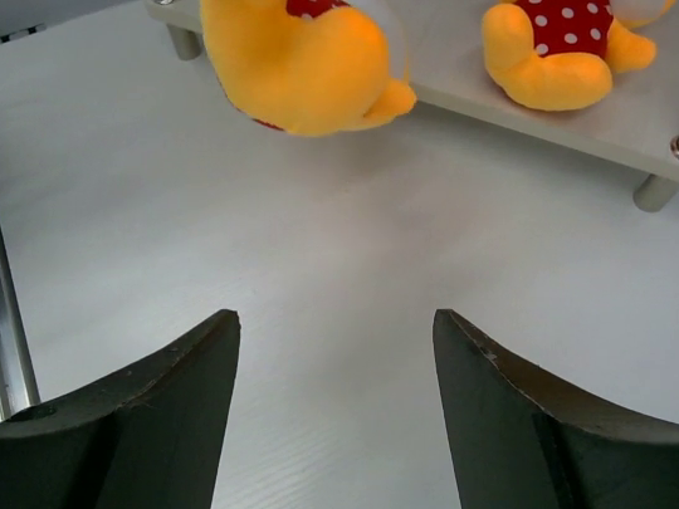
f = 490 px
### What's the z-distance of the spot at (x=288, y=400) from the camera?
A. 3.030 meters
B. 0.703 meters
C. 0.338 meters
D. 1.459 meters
C

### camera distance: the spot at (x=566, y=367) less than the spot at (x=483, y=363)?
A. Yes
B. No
B

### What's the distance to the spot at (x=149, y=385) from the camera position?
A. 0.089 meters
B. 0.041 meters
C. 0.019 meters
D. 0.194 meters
A

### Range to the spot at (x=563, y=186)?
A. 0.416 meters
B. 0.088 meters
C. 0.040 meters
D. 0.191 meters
A

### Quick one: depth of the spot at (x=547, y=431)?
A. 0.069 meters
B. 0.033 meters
A

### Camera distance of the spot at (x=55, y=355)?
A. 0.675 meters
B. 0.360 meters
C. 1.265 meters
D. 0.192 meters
B

